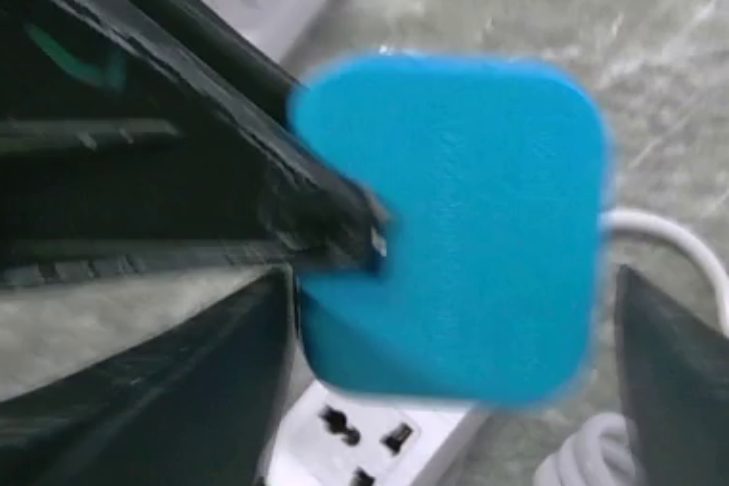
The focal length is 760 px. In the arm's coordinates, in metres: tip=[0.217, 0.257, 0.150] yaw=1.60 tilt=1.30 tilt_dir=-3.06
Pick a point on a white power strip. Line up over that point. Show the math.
White power strip: at (354, 463)
Where the gripper would land: (450, 290)
Offset right in the picture ≈ -0.058 m
Offset up in the picture ≈ -0.024 m
Picture right, in the arm's axes = (cos(yaw), sin(yaw)) = (cos(1.60), sin(1.60)) = (-0.029, 1.000)
Picture up, in the arm's axes = (-sin(yaw), cos(yaw)) = (-1.000, -0.029)
Move = offset right * picture right + offset up * picture up = -0.058 * (-0.029, 1.000) + (-0.024) * (-1.000, -0.029) = (0.026, -0.057) m
Target = tip + move = (0.217, 0.257) + (0.026, -0.057) = (0.243, 0.200) m
Length of the move = sqrt(0.026^2 + (-0.057)^2) = 0.063 m
Lined up before the move (within 0.02 m)? 0.063 >= 0.02, so no
